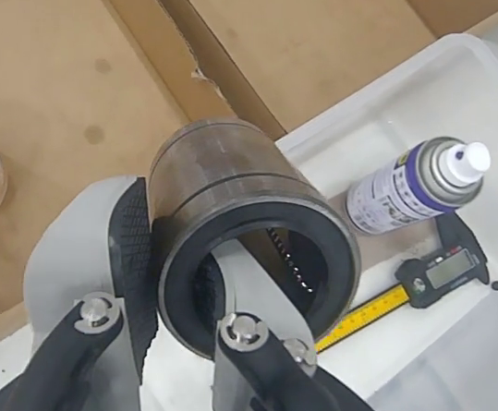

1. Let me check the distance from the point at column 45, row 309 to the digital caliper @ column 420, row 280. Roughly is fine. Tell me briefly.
Best guess: 12 in.
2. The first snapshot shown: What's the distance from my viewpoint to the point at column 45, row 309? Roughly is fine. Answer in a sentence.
Its depth is about 4 in.
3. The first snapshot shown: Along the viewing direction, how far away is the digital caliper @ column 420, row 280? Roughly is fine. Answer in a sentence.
Its depth is about 14 in.
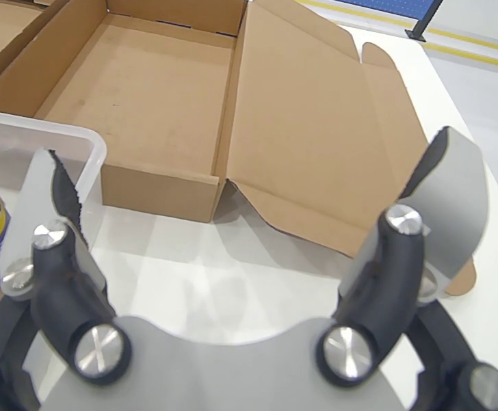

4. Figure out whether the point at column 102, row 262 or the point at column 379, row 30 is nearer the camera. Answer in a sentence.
The point at column 102, row 262 is closer to the camera.
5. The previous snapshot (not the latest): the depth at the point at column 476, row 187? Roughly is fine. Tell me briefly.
About 11 in from the camera.
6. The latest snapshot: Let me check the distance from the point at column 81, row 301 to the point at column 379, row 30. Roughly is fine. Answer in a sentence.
The distance is about 104 in.
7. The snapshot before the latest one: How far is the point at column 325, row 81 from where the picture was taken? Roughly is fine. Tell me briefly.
Around 15 in.
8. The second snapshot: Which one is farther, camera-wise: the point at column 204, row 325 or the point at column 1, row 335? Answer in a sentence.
The farther one is the point at column 204, row 325.
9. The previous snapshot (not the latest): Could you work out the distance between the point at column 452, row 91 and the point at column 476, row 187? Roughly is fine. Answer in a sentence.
I'd say 4 in.
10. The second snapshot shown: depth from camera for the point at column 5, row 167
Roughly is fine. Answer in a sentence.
It's 10 in away.
